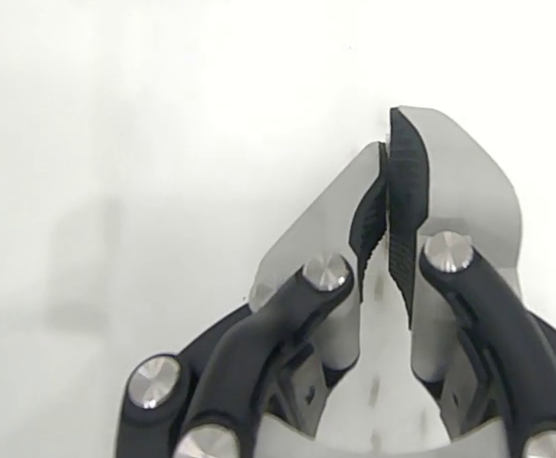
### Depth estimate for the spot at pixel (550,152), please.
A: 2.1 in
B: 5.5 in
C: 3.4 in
B

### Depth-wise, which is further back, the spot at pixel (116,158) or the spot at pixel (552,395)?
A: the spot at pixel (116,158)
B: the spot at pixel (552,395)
A

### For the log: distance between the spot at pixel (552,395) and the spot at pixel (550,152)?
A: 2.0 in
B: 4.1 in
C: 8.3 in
B

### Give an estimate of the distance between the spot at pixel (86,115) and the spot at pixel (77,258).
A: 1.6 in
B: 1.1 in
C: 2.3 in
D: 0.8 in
A

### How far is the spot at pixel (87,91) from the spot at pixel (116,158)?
0.9 in

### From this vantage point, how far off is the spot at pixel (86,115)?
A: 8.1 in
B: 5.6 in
B

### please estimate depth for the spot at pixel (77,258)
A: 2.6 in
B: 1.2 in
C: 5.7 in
C

